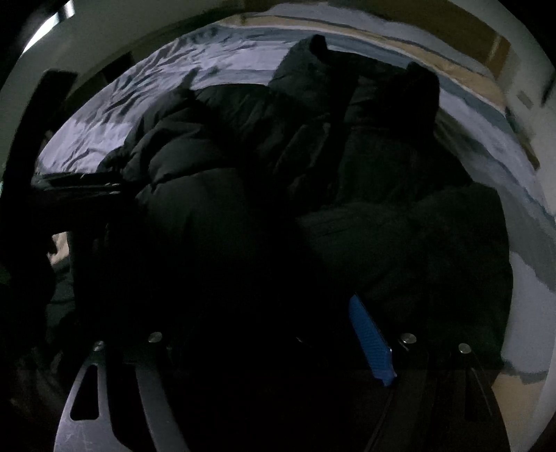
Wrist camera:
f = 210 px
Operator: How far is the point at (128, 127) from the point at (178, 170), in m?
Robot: Just about 0.364 meters.
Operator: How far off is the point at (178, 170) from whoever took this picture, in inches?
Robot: Looks like 5.9 inches.
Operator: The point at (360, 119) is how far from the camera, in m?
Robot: It's 0.249 meters away.
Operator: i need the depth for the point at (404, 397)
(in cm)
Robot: 4.4 centimeters or so.
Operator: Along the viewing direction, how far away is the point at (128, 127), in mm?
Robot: Approximately 329 millimeters.
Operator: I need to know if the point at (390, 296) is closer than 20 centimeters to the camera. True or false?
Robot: true
